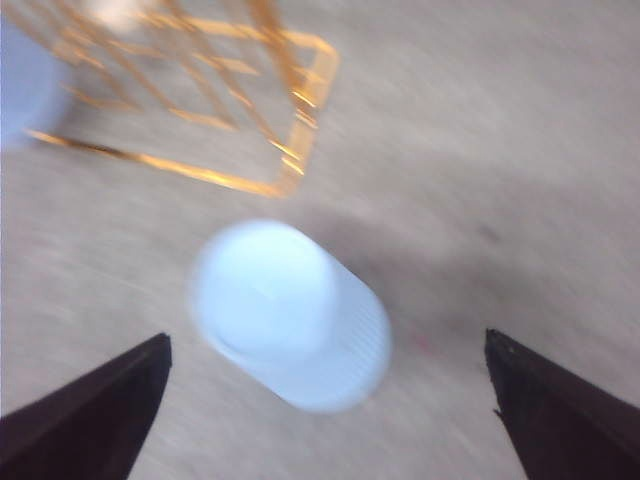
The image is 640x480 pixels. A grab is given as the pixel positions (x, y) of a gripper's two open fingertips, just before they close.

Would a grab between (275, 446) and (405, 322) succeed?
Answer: No

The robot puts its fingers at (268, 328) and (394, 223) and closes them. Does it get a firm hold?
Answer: No

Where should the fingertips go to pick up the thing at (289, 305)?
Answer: [[244, 393], [342, 242]]

